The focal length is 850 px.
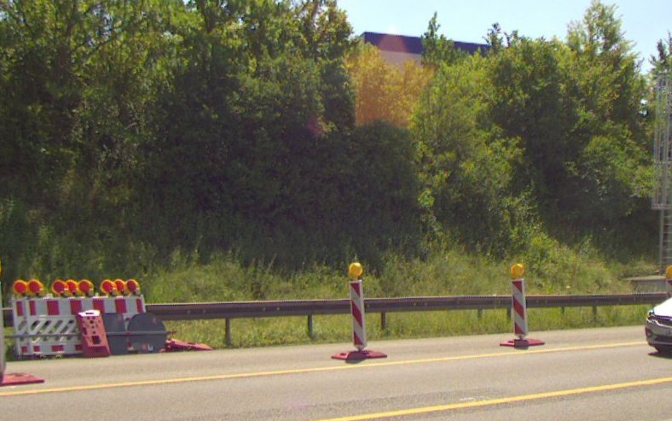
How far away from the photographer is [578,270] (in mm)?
25996

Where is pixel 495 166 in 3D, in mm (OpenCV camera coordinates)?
(5451, -1407, 29419)

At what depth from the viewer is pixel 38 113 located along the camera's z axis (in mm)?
21916

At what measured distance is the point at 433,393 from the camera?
32.6 ft

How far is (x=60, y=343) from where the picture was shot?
13.7 meters

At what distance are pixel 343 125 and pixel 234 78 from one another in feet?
13.4

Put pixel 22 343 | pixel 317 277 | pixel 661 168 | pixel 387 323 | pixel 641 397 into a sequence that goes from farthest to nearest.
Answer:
pixel 661 168
pixel 317 277
pixel 387 323
pixel 22 343
pixel 641 397

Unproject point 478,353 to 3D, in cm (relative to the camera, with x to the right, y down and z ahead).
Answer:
(243, 233, 1442)

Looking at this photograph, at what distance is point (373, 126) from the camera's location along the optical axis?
27466 mm

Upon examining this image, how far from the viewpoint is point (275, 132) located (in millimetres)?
24076

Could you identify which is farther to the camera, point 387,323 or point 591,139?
point 591,139

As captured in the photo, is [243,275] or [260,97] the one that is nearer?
[243,275]

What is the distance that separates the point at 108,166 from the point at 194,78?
333cm

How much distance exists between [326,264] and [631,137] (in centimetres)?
1781

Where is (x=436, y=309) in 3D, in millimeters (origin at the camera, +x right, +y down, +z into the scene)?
(2396, 2307, 20411)

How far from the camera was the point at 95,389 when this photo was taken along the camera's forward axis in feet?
32.5

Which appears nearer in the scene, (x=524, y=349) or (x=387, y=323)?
(x=524, y=349)

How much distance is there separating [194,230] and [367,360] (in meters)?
9.71

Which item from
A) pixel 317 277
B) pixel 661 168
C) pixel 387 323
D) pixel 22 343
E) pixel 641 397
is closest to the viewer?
pixel 641 397

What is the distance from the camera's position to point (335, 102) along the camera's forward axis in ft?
95.5

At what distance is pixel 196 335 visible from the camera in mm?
15863

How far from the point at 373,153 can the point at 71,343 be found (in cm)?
1518

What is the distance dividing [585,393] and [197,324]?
8011 millimetres
